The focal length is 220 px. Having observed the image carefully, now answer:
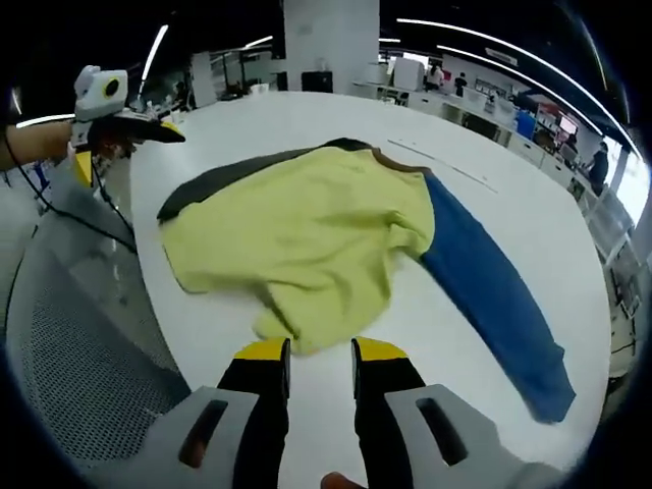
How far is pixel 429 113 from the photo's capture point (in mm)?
1751

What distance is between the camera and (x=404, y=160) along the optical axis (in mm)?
399

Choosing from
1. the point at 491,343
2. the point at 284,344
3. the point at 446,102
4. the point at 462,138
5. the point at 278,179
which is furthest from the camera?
the point at 446,102

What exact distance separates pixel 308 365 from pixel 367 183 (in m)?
0.263

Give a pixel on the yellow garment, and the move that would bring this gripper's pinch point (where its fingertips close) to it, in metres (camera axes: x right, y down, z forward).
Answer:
[295, 229], offset (-0.041, -0.073, 0.124)

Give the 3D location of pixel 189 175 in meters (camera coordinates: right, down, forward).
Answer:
(-0.282, -0.149, 0.386)

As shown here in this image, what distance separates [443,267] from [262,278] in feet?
0.620

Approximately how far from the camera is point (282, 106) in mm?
827

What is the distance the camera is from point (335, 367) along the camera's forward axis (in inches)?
5.89

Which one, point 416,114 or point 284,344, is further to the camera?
point 416,114

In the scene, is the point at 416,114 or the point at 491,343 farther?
the point at 416,114

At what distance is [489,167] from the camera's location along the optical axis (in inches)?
16.58

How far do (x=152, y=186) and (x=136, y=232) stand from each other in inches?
6.91

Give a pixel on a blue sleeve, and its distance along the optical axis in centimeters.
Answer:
(499,295), 17.8 centimeters

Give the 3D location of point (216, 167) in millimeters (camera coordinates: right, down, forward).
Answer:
(-204, -151, 368)

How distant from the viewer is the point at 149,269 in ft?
0.705

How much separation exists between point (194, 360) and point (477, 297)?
285 mm

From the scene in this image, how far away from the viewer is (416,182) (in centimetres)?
31.9

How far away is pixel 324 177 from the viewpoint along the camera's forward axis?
1.074 feet

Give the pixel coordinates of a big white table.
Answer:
(540, 250)

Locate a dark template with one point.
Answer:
[219,178]
